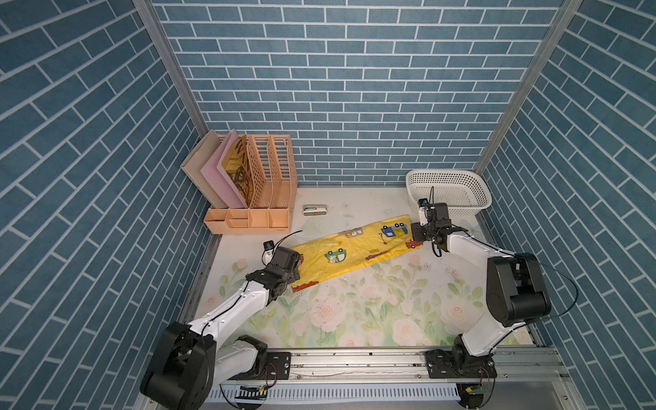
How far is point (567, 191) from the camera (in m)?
0.73
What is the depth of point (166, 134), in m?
0.81
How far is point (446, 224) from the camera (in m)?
0.76
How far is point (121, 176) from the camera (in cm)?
64.2
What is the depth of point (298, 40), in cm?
78.5
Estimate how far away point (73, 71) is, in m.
0.53
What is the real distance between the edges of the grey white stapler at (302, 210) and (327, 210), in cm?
11.3
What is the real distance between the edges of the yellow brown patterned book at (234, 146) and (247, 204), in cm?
23.7
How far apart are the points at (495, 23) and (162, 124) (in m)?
1.07
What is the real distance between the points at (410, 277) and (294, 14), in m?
0.94
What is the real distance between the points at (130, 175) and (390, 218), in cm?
90.5
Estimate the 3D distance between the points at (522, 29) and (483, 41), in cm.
11.0
